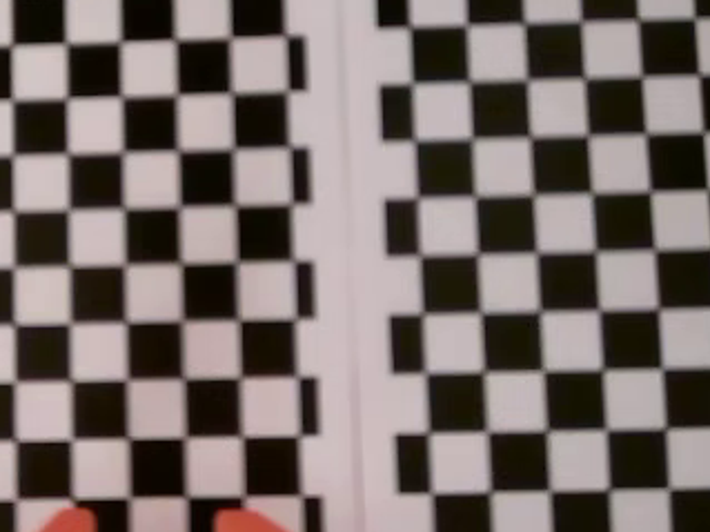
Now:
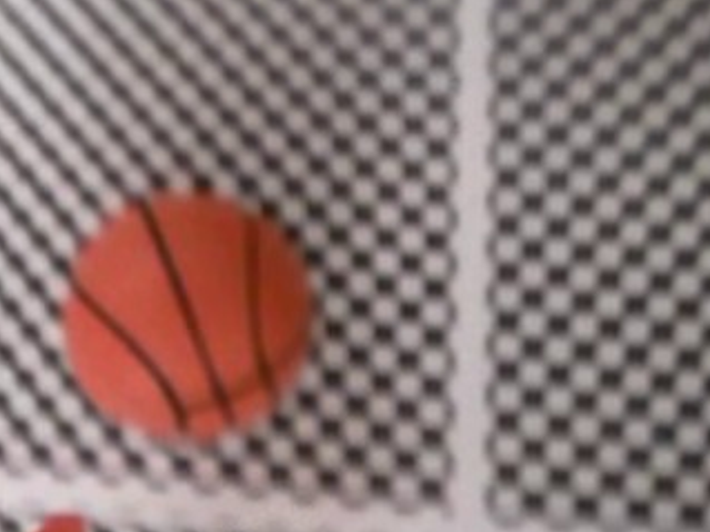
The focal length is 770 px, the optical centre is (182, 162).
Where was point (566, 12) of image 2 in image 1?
out of view
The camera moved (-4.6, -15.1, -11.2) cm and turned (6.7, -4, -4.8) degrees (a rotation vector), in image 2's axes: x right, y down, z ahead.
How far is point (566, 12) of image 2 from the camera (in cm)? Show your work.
Match in image 1: out of view, so can't triangulate
Depth ≈ 21.5 cm
